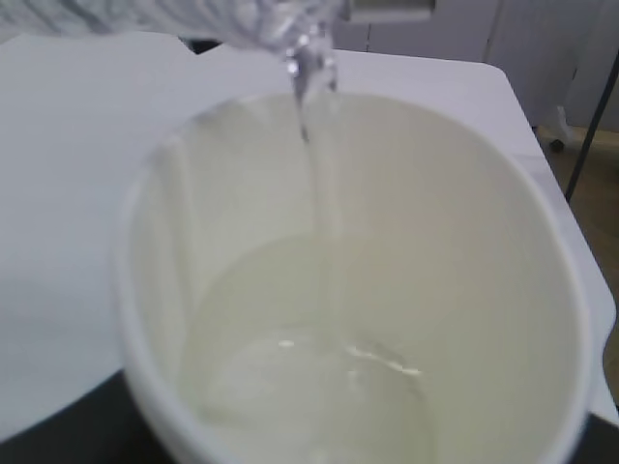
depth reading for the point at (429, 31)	149.7 cm
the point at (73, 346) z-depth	23.3 cm
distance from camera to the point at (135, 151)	37.6 cm
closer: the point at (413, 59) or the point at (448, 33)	the point at (413, 59)
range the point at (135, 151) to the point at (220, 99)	11.4 cm
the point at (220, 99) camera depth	45.7 cm
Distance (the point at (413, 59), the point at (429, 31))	104.6 cm
